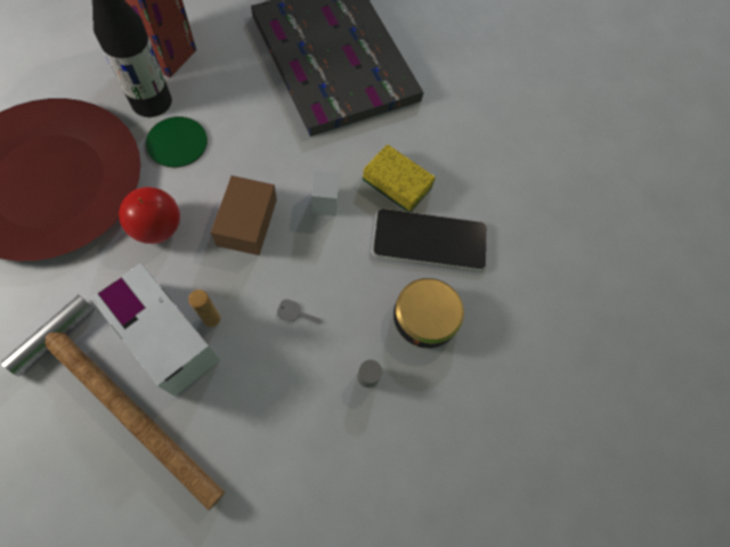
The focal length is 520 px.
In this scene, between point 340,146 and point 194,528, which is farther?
point 340,146

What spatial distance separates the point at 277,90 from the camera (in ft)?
2.599

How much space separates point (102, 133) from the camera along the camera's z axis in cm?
72.7

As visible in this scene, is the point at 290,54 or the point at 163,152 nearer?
the point at 163,152

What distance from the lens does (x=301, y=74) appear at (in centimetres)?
78.0

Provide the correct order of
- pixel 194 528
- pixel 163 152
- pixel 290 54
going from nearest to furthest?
pixel 194 528, pixel 163 152, pixel 290 54

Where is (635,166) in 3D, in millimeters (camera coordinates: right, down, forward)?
(405, -159, 791)

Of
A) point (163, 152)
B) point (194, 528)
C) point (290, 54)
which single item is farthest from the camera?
point (290, 54)

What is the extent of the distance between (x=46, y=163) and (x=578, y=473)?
798mm

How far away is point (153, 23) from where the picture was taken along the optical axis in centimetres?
69.6

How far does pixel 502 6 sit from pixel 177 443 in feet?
2.780

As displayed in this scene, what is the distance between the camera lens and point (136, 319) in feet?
1.877

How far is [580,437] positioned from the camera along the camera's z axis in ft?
2.081

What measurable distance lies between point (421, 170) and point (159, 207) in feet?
1.144

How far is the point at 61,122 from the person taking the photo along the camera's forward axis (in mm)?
730

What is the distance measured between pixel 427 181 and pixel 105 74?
51.2 centimetres

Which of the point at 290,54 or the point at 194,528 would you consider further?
the point at 290,54

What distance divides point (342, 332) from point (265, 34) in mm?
484

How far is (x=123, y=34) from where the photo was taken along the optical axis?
62.4 centimetres

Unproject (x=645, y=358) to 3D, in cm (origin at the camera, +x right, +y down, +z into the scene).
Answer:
(35.9, 10.9, 67.9)

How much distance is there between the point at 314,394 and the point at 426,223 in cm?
27.4

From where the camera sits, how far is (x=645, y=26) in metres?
0.903

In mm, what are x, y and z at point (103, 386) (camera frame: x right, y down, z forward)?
(-298, 129, 586)
